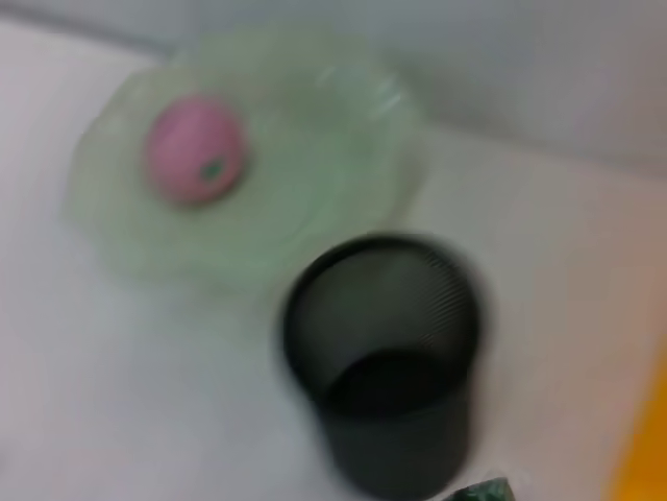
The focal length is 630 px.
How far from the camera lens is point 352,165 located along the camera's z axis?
423 millimetres

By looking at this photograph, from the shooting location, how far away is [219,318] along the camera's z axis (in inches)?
14.89

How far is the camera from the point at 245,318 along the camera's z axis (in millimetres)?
375

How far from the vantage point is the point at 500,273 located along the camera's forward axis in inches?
14.26

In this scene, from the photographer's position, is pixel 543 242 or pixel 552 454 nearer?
pixel 552 454

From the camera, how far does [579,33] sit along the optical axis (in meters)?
0.35

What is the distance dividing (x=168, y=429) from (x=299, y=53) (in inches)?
10.35

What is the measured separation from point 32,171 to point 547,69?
37.8 cm

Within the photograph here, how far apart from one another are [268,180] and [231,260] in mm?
71

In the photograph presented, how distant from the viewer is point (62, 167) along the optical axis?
0.48m

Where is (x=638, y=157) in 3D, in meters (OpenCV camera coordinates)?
(0.182, -0.058, 0.390)

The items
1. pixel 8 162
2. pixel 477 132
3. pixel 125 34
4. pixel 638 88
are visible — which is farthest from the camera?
pixel 125 34

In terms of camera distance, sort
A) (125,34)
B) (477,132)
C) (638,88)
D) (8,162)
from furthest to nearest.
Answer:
(125,34)
(8,162)
(477,132)
(638,88)

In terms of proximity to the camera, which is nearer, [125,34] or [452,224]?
[452,224]

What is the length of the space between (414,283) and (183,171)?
7.63 inches

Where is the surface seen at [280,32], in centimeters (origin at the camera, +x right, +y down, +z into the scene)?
(-4.1, -15.3, 44.3)

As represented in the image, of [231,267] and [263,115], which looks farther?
[263,115]

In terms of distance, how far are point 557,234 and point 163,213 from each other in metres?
0.24

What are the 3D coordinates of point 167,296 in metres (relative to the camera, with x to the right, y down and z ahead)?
(-0.108, 0.028, 0.395)

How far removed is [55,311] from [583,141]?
13.79 inches

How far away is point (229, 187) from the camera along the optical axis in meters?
0.43

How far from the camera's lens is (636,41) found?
33.4cm

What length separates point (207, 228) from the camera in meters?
0.41
